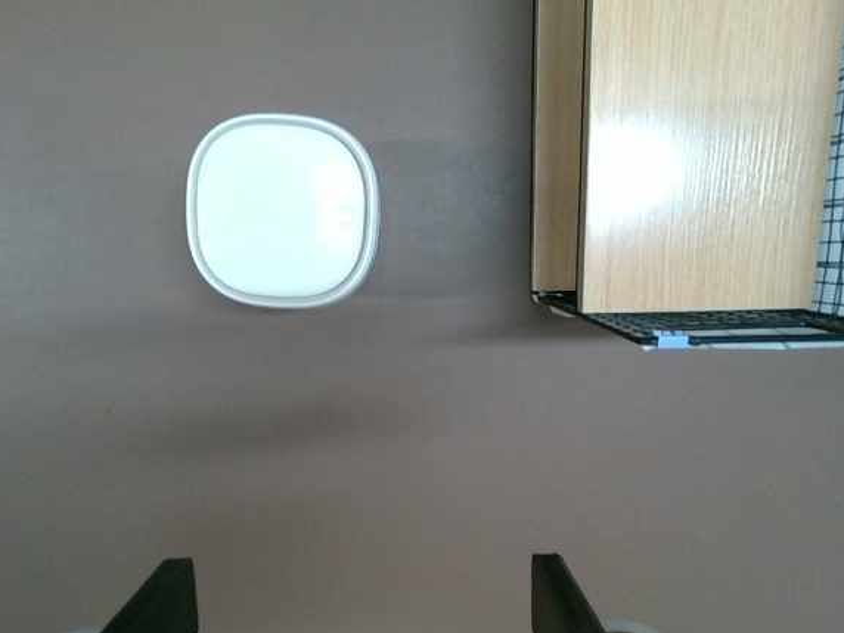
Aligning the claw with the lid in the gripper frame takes 0.074 metres to the left and 0.121 metres up.
